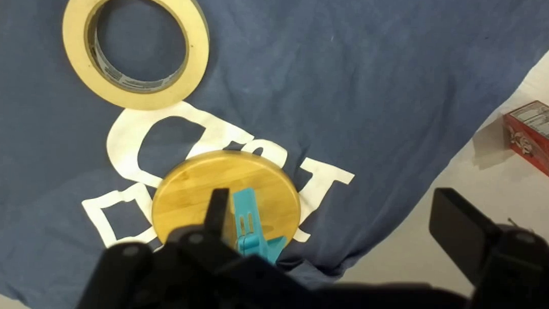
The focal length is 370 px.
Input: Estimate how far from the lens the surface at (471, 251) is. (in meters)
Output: roughly 0.13 meters
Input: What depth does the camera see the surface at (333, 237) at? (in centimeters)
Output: roughly 45 centimeters
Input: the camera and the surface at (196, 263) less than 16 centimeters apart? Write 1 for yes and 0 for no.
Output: 1
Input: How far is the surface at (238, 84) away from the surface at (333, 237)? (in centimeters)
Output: roughly 22 centimeters
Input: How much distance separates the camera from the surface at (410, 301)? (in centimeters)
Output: roughly 9 centimeters
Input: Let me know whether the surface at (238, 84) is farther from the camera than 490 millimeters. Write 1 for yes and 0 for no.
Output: 0
